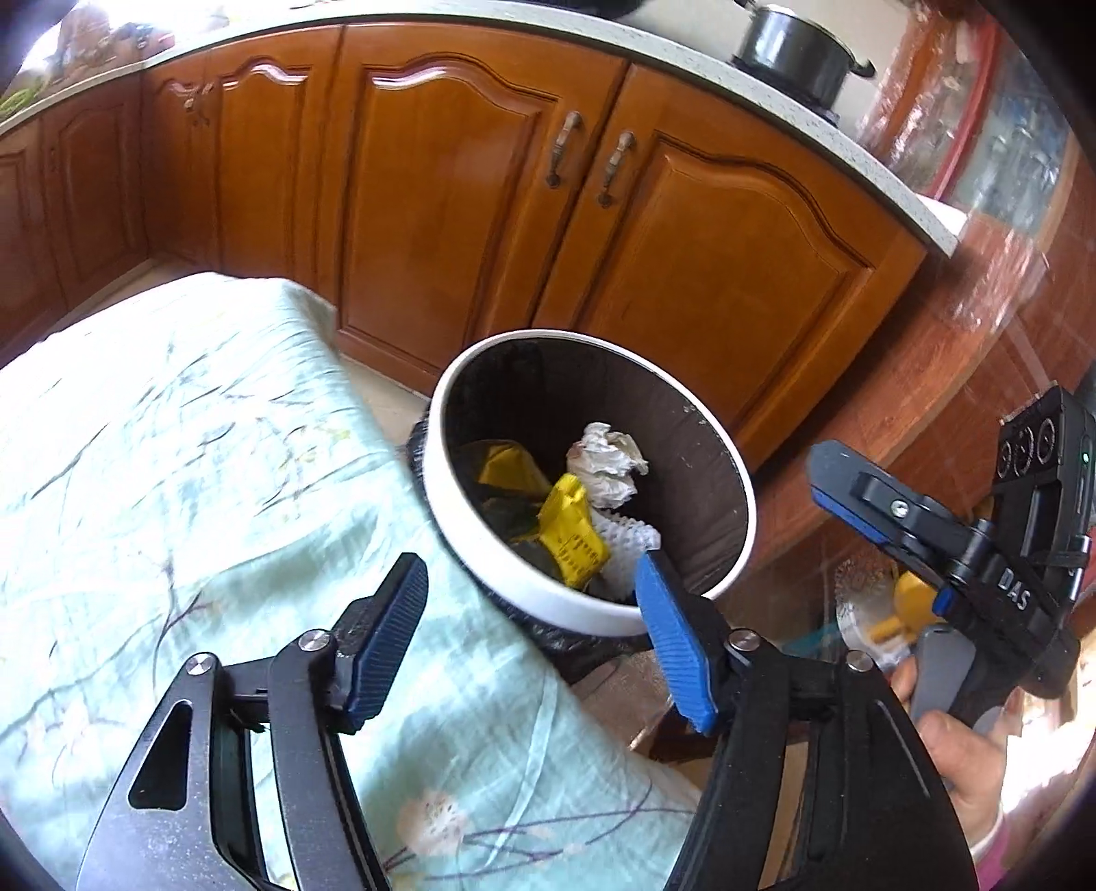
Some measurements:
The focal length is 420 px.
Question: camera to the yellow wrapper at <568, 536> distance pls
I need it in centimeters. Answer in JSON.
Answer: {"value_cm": 21.3}

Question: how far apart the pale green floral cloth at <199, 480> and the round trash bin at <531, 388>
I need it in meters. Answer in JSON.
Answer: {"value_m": 0.222}

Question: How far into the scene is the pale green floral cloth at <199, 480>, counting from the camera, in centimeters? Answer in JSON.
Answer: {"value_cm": 17.0}

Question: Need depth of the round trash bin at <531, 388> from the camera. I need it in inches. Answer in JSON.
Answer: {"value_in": 11.7}

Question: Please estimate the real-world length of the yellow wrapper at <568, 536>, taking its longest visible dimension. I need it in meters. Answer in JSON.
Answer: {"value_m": 0.051}

